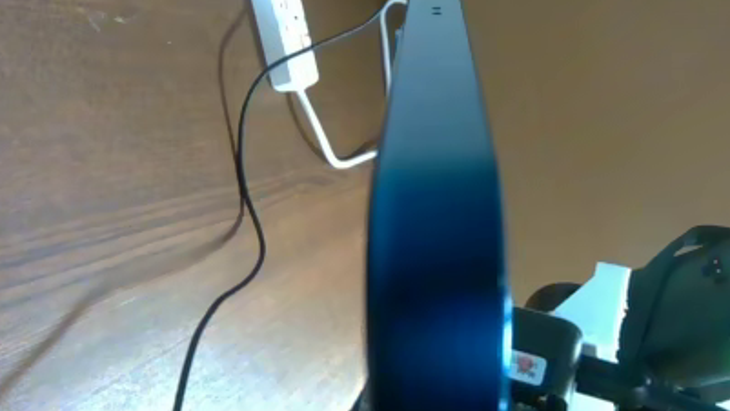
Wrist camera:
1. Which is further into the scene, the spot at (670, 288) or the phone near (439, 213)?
the spot at (670, 288)
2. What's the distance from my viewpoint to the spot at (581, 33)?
approximately 824 mm
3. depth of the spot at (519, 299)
approximately 946 mm
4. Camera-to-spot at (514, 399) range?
approximately 178 mm
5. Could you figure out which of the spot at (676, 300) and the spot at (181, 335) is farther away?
the spot at (181, 335)
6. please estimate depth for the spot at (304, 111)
approximately 623 mm
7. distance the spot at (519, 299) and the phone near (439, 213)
approximately 931 mm
